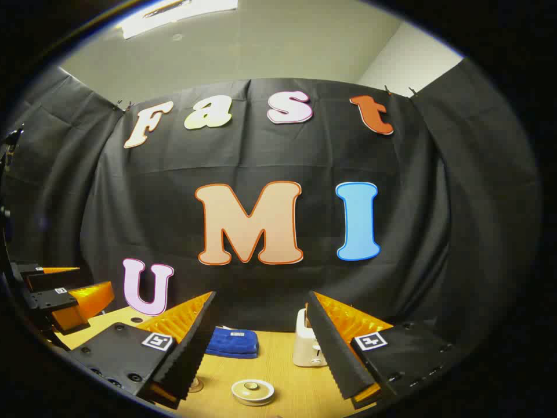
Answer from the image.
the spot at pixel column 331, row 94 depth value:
31.2 inches
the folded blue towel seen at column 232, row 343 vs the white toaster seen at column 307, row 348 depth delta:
4.7 inches
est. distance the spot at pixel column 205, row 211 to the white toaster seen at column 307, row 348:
24.2 inches
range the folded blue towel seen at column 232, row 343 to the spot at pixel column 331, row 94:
52.1 inches
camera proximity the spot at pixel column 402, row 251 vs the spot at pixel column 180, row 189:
the spot at pixel column 402, row 251
